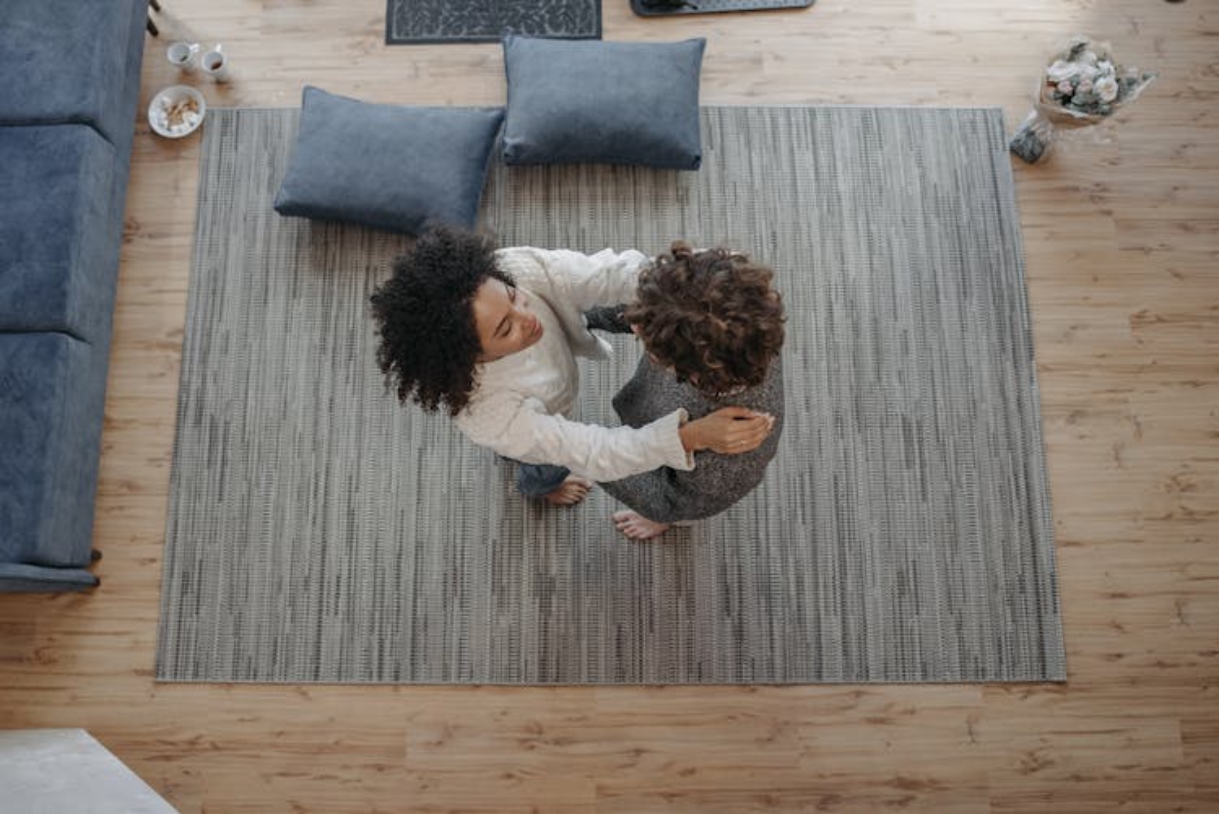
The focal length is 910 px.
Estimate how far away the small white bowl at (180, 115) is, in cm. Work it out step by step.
Edge pixels: (146, 112), (206, 112)
Real size ≈ 17.6 cm
Apparent size = 206 - 146 = 60 px
Distance from the camera = focal length · real size / apparent size = 910 · 17.6 / 60 = 266.9 cm
